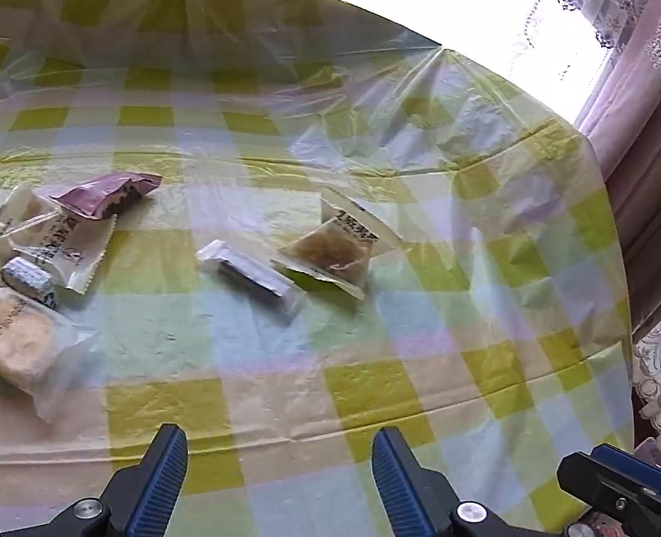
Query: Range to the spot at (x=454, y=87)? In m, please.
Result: around 0.485 m
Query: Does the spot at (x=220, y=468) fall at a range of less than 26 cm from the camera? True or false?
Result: true
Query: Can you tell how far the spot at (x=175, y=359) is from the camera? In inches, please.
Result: around 7.1 in
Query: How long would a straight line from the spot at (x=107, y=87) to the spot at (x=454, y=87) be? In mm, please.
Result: around 436 mm
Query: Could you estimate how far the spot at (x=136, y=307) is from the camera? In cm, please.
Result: around 19.2 cm
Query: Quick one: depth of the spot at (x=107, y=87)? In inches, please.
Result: around 15.0 in
